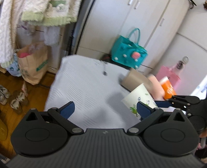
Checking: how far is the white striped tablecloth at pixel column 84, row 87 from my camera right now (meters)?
0.278 m.
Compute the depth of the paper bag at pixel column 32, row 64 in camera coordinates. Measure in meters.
0.651 m.
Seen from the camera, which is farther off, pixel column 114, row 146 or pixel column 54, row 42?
Pixel column 54, row 42.
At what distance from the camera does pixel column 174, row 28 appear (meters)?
0.838 m.
